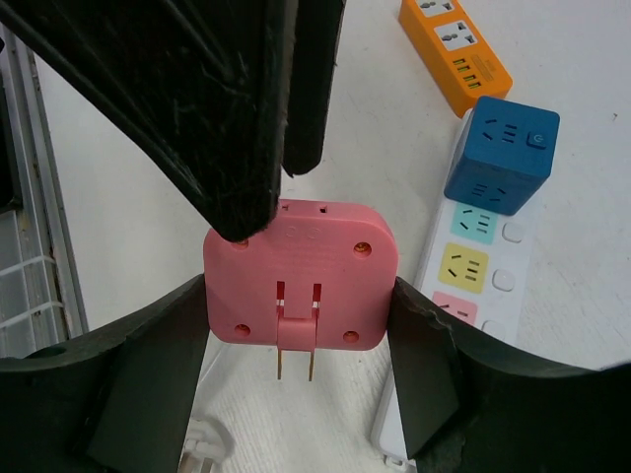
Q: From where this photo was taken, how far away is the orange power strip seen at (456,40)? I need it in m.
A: 0.382 metres
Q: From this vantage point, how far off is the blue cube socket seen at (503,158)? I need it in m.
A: 0.264 metres
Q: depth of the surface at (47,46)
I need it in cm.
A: 6.9 centimetres
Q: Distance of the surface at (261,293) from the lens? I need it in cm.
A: 13.3 centimetres
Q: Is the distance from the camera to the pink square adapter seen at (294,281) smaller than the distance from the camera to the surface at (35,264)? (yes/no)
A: yes
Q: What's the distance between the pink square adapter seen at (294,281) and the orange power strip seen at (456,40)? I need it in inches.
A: 14.3 inches
